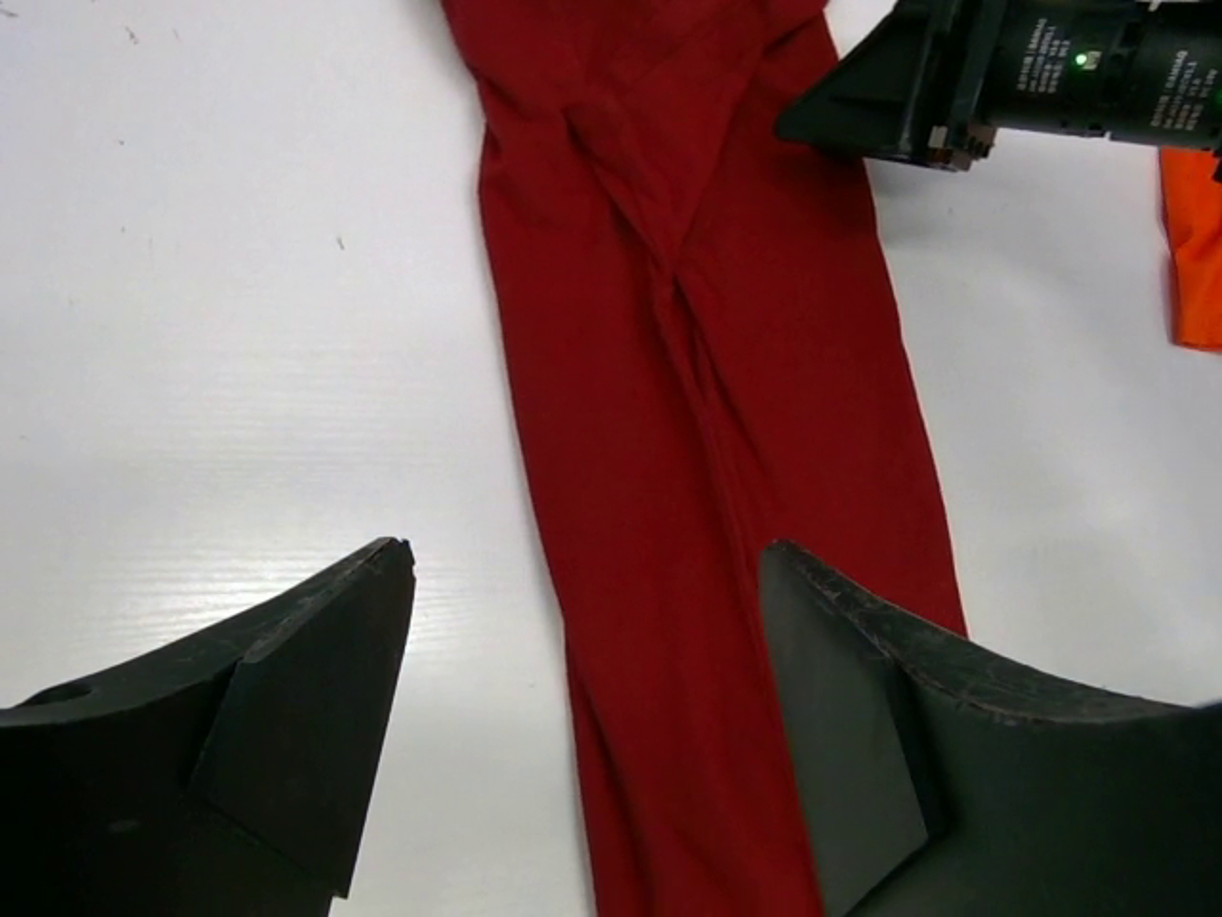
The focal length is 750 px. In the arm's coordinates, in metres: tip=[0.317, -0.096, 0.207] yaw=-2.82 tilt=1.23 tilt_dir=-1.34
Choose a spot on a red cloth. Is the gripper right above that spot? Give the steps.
Red cloth: at (715, 402)
Spot straight below the gripper: (492, 646)
Error right in the image ≈ 0.104 m
Error up in the image ≈ 0.121 m
Image right, in the arm's axes = (cos(yaw), sin(yaw)) = (cos(-2.82), sin(-2.82)) = (-0.949, -0.316)
Image up, in the arm's axes = (-sin(yaw), cos(yaw)) = (0.316, -0.949)
Move = error right * image right + error up * image up = 0.104 * (-0.949, -0.316) + 0.121 * (0.316, -0.949) = (-0.060, -0.148) m
Goal = tip + move = (0.317, -0.096) + (-0.060, -0.148) = (0.257, -0.244) m
Length of the move = sqrt((-0.060)^2 + (-0.148)^2) = 0.160 m
Lined up (within 0.02 m)? 0.160 >= 0.02, so no
